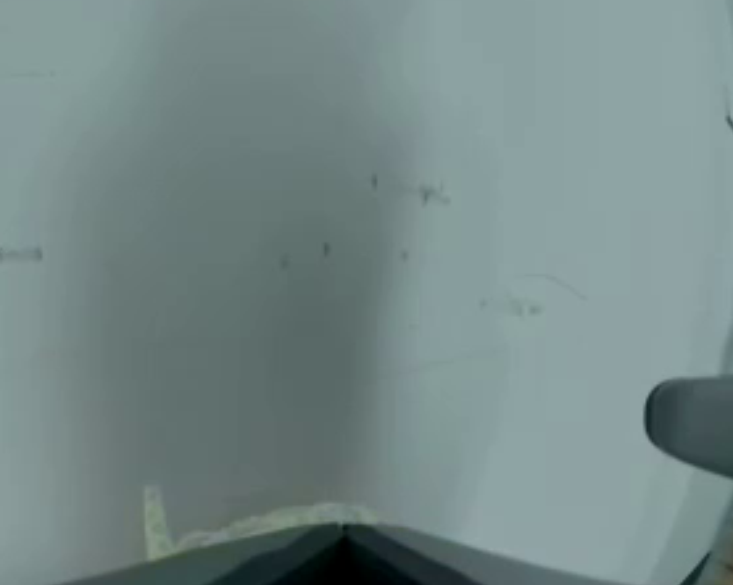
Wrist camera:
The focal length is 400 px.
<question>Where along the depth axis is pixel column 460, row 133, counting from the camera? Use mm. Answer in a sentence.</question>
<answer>Pixel column 460, row 133 appears at a camera distance of 296 mm.</answer>
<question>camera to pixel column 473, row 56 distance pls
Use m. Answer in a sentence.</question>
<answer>Pixel column 473, row 56 has a depth from the camera of 0.295 m.</answer>
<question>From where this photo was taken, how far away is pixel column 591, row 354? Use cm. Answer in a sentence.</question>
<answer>The depth of pixel column 591, row 354 is 41.4 cm.</answer>
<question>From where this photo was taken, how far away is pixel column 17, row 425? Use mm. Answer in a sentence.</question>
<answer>Seen from the camera, pixel column 17, row 425 lies at a depth of 176 mm.</answer>
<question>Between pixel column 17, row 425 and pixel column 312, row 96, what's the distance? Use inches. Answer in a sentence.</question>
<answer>The segment joining pixel column 17, row 425 and pixel column 312, row 96 has a length of 10.7 in.</answer>
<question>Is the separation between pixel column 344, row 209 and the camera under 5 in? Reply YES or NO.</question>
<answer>NO</answer>
